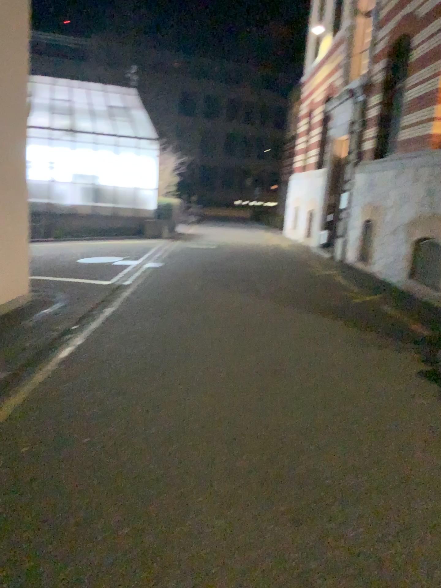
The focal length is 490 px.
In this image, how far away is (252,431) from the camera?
3.18 meters

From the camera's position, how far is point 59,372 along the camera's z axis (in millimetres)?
4047

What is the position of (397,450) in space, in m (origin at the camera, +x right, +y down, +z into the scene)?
(1.11, 1.01, 3.04)

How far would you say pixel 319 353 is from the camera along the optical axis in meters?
4.88

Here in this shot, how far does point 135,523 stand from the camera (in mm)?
2232

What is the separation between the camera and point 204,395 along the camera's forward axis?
12.3 ft

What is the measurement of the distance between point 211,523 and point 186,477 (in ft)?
1.28

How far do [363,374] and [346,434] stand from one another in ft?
4.13

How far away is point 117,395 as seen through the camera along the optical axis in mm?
3660

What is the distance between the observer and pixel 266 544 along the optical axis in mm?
2139

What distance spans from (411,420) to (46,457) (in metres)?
2.46

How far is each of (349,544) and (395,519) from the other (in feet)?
1.11

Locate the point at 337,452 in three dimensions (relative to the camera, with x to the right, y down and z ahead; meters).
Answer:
(0.72, 1.01, 2.97)

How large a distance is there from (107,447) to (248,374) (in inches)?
64.5

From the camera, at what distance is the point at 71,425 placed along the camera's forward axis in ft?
10.3

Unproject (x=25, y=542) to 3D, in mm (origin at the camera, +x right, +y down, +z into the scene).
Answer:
(-834, 1092, 2092)

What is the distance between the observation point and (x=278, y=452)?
9.62ft
